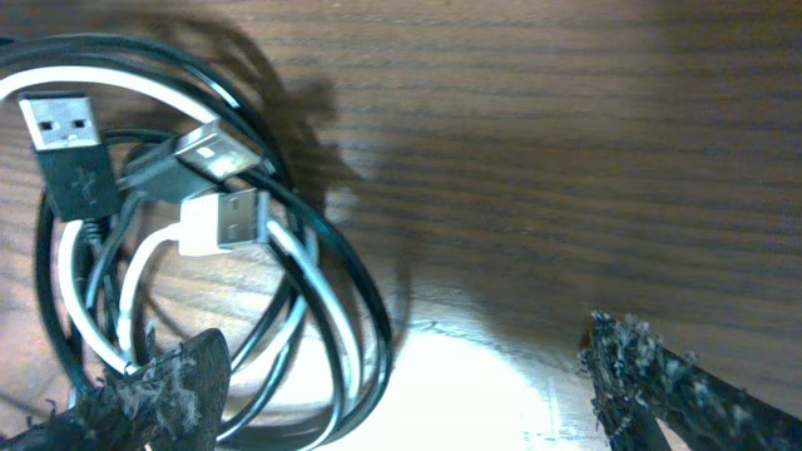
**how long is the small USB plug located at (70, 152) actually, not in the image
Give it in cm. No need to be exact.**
I'd say 3 centimetres.

